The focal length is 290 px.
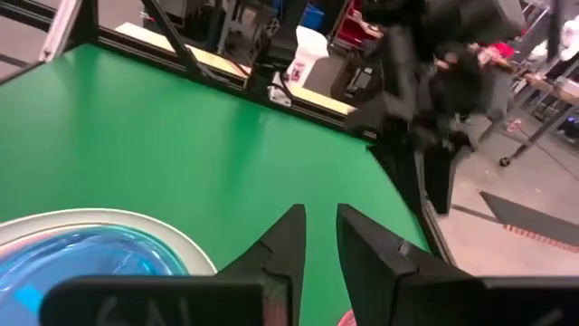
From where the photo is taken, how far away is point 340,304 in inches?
14.54

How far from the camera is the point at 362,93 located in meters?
2.862

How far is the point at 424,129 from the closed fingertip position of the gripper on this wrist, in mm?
214

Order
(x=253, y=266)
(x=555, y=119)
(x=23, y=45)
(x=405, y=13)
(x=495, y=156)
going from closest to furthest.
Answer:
1. (x=253, y=266)
2. (x=405, y=13)
3. (x=23, y=45)
4. (x=555, y=119)
5. (x=495, y=156)

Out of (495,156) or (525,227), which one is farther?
(495,156)

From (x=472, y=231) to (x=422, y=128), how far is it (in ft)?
7.647

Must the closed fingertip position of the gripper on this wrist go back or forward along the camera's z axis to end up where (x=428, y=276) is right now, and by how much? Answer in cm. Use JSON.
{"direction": "back", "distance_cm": 5.2}

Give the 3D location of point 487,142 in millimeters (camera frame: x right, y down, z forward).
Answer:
(2563, -299, 3793)

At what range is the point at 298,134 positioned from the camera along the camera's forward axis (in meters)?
0.630

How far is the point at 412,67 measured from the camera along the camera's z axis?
294mm

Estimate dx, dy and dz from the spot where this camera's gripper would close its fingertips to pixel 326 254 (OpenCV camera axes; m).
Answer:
(0.041, 0.108, 0.312)

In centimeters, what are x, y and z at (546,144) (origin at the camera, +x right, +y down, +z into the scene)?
(431.8, -35.7, 489.4)

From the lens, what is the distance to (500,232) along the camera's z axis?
2.313m

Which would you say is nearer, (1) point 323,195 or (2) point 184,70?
(1) point 323,195

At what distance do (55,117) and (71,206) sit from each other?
0.168 metres

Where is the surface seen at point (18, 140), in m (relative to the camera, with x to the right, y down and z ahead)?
(-0.336, -0.031, 0.360)

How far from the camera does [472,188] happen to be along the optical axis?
269.6 centimetres

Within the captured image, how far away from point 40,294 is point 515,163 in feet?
14.968

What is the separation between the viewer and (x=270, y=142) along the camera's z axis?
567 millimetres

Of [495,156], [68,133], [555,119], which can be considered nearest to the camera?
[68,133]

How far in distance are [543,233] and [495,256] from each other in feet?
2.999

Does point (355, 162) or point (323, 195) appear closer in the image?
point (323, 195)

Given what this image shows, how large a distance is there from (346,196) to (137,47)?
1.740ft

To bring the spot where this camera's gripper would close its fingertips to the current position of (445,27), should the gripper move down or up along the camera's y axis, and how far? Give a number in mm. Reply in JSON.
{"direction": "up", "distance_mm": 146}

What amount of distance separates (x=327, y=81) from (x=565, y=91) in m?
2.314

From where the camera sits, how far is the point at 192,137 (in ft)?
1.612

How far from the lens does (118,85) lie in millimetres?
520
